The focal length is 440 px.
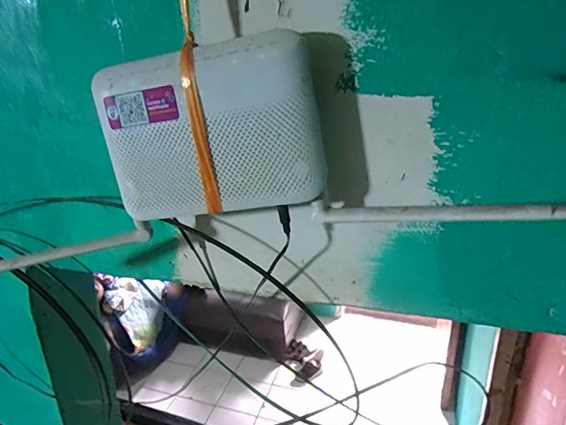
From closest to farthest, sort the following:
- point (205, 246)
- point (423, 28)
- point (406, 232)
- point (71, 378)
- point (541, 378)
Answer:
1. point (423, 28)
2. point (406, 232)
3. point (205, 246)
4. point (71, 378)
5. point (541, 378)

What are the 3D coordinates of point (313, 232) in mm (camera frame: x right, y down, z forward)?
(25, 18, 383)

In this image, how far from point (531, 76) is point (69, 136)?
395mm

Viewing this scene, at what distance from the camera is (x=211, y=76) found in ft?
1.023

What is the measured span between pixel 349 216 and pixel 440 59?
124 millimetres

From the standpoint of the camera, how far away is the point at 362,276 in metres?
0.382

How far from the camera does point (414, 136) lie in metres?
0.329

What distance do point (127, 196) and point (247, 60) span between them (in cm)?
14.6

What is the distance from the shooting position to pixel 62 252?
1.202 ft

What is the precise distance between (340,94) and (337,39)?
0.038m

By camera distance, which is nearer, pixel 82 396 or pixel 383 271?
pixel 383 271

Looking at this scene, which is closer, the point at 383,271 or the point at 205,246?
the point at 383,271

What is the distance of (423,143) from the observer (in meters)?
0.330

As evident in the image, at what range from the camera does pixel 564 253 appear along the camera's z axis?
0.330 metres

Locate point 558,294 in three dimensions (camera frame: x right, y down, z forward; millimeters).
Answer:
(202, 60, 339)

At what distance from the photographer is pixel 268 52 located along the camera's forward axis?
0.301m

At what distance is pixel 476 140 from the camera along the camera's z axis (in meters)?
0.320

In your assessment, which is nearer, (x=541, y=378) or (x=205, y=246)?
(x=205, y=246)

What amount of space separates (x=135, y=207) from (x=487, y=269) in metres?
0.283

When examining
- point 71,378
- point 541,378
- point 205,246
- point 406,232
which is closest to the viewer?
point 406,232

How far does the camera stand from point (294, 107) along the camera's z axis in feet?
1.021

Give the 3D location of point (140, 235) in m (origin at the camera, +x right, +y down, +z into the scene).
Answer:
(-0.122, 0.020, 0.372)

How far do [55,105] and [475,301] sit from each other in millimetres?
415
